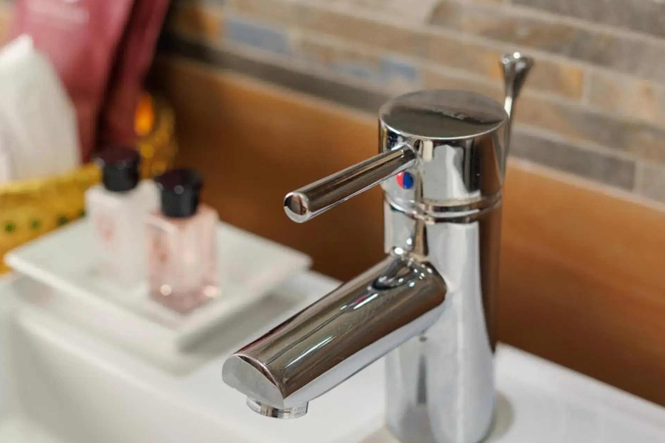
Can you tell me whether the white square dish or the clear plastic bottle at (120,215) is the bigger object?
The white square dish
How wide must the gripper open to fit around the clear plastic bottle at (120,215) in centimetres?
3.4 cm
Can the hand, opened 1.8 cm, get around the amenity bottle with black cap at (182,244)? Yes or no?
No
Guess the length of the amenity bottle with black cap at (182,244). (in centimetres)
7.1 cm
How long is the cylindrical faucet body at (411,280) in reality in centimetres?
18.0 cm
